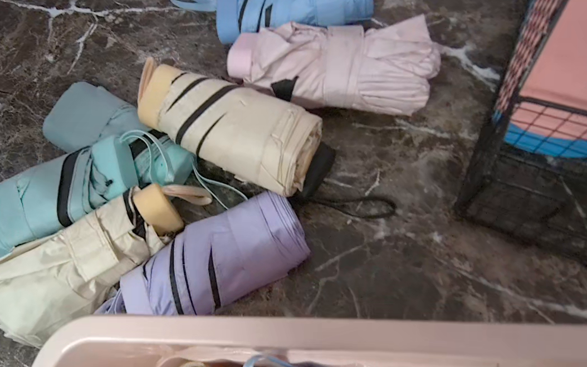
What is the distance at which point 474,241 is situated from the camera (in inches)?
12.46

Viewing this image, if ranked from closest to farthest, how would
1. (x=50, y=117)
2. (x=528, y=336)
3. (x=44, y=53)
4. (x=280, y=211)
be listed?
(x=528, y=336) < (x=280, y=211) < (x=50, y=117) < (x=44, y=53)

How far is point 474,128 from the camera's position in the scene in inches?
13.93

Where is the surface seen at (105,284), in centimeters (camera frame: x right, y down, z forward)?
(-14.8, 7.4, 27.2)

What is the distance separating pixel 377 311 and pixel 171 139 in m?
0.225

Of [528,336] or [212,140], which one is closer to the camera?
[528,336]

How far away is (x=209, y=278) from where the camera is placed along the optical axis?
0.277 metres

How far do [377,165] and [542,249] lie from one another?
0.137 m

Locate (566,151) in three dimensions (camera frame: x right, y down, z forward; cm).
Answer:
(20.4, -2.1, 31.7)

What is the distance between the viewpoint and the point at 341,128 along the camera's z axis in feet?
1.194

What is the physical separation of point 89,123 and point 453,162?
33.5 centimetres

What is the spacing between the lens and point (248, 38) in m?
0.350

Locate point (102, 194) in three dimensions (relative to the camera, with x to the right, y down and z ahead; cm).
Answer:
(-16.4, 0.9, 30.1)

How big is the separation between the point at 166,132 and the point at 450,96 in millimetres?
262

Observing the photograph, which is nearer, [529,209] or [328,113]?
[529,209]

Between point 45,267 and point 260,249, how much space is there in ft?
0.556

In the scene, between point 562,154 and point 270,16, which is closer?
point 562,154

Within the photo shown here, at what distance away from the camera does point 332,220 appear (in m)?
0.331

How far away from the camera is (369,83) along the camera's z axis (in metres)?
0.329

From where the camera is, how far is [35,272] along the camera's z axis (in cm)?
26.6

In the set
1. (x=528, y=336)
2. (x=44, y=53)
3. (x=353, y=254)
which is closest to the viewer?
(x=528, y=336)

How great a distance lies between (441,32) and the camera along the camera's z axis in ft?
1.295

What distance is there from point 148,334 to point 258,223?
13.7 centimetres
